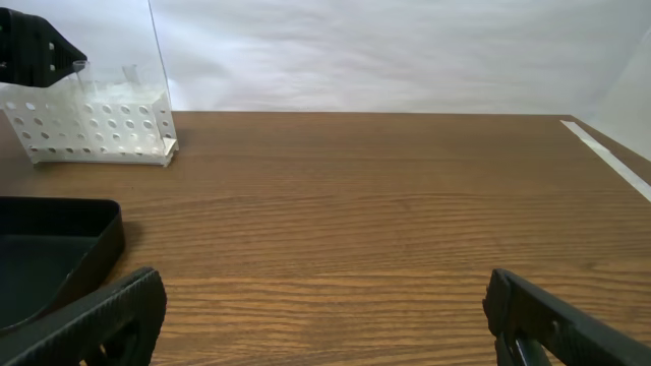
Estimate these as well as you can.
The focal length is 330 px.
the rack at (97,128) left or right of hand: Left.
